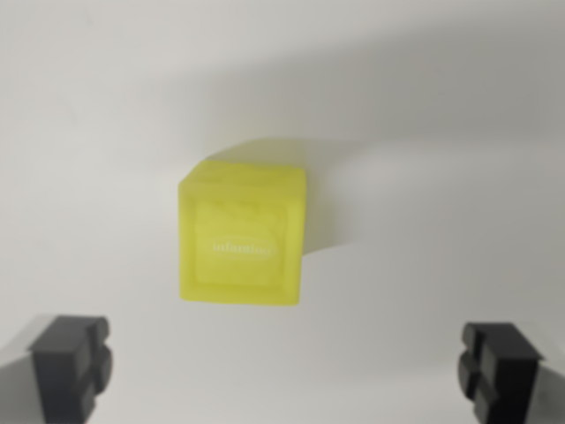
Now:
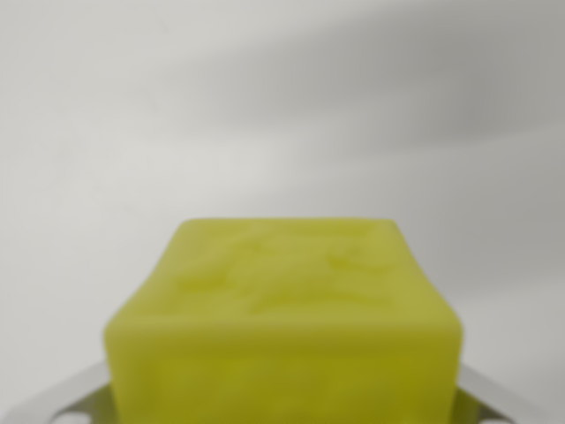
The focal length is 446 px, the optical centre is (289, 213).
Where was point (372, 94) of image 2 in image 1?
[354, 123]
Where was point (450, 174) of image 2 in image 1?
[447, 227]
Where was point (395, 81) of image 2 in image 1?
[384, 109]
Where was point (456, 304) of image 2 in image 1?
[445, 382]
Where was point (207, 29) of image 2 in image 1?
[143, 26]
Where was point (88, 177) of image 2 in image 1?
out of view
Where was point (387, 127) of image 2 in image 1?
[371, 165]
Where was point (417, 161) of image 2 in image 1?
[406, 209]
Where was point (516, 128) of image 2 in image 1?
[533, 176]
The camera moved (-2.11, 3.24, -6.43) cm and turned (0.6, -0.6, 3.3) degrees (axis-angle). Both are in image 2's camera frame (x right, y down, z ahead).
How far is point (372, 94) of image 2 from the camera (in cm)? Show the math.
Match in image 1: (354, 123)
Lens distortion: small
Corrected for the turn = (354, 123) rotated by (-0.6, 0.6, -3.3) degrees = (353, 124)
Disparity in y = 124 - 94 = 30 px
Pixels from centre = 124 - 213 = -89 px
Depth = (focal length · move down - pixels from centre · move ahead) / disparity = (446 · 3.24 - (-89) · (-6.43)) / 30 = (1445.04 - 572.27) / 30 = 872.77 / 30 = 29.1 cm
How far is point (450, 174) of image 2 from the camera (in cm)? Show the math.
Match in image 1: (447, 227)
Lens distortion: small
Corrected for the turn = (447, 227) rotated by (-0.6, 0.6, -3.3) degrees = (453, 222)
Disparity in y = 222 - 174 = 48 px
Pixels from centre = 222 - 213 = 9 px
Depth = (focal length · move down - pixels from centre · move ahead) / disparity = (446 · 3.24 - 9 · (-6.43)) / 48 = (1445.04 - (-57.87)) / 48 = 1502.91 / 48 = 31.3 cm
